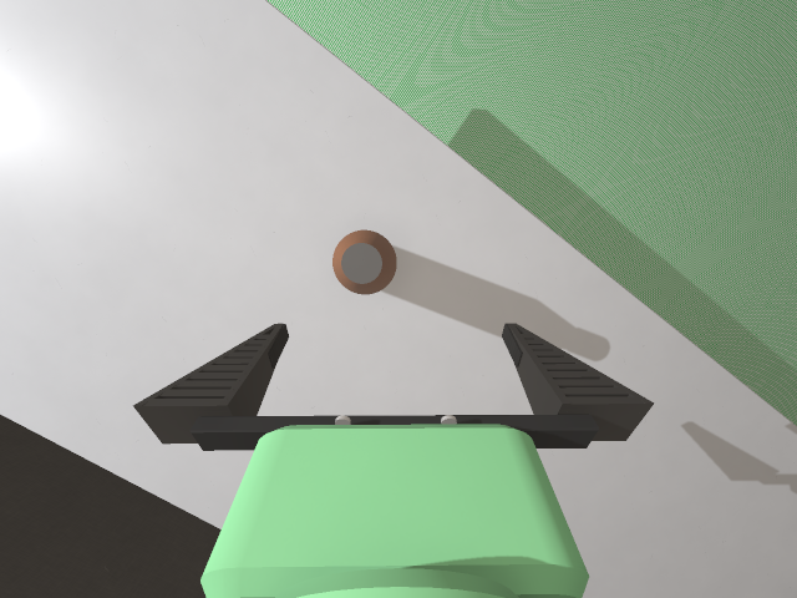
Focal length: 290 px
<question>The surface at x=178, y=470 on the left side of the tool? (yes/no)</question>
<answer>Yes</answer>
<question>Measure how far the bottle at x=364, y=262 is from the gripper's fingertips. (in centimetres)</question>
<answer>Approximately 8.2 centimetres</answer>
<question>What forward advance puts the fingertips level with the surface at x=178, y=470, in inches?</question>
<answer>Approximately 3.1 inches</answer>
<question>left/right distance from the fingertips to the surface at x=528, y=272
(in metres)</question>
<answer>0.167 metres to the right</answer>
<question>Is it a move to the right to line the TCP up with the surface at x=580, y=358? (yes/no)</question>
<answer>Yes</answer>
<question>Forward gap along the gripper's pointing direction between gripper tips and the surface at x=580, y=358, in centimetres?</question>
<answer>Approximately 16.3 centimetres</answer>
